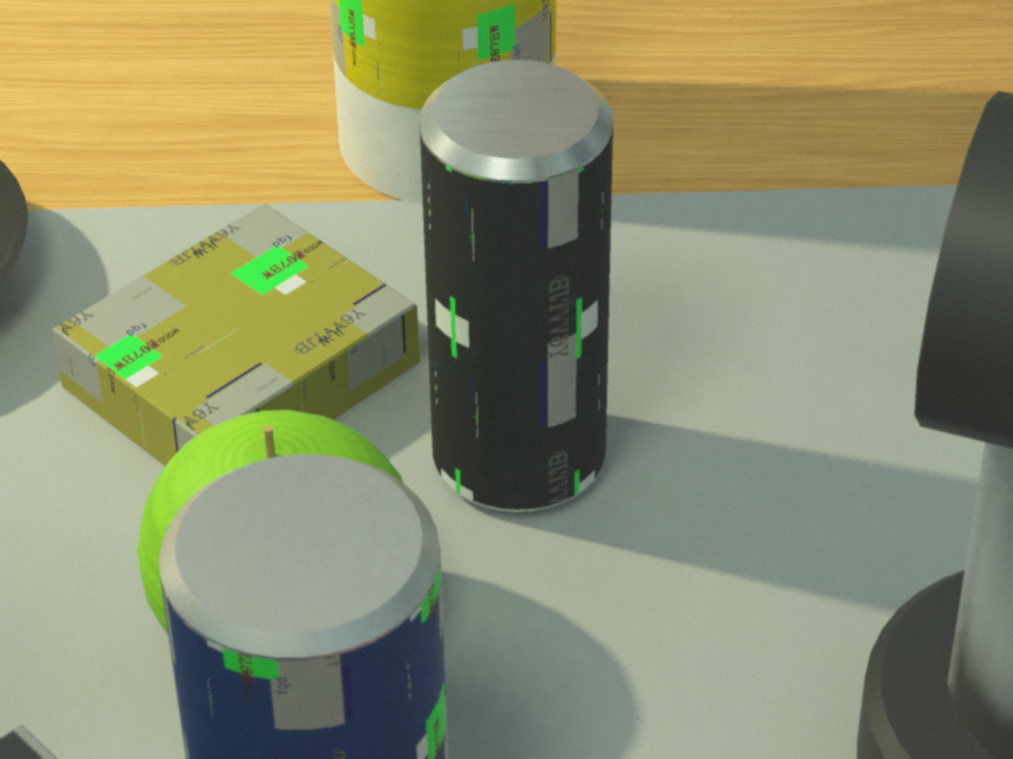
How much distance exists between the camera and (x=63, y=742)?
74.4 cm

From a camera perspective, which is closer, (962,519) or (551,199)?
(551,199)

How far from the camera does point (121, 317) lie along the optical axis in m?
0.835

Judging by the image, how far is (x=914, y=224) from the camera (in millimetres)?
906

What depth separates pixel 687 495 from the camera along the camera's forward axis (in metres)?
0.812

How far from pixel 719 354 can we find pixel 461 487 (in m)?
0.106

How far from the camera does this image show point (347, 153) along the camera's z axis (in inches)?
36.52

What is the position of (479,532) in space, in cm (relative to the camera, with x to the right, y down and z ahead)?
(-0.8, 4.6, 80.2)

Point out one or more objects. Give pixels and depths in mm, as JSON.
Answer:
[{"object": "can", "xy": [517, 282], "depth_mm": 741}]

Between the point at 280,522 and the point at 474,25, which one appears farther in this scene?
the point at 474,25

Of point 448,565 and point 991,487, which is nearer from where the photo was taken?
point 991,487

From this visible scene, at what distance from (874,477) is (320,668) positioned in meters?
0.259

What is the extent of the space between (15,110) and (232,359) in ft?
0.620

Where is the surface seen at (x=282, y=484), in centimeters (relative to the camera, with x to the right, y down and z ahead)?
(-5.4, 2.5, 64.4)

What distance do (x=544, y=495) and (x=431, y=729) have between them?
155 millimetres

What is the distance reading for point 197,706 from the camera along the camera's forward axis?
63.8cm

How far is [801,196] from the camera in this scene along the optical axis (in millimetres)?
918

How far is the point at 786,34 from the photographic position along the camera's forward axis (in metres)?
0.989
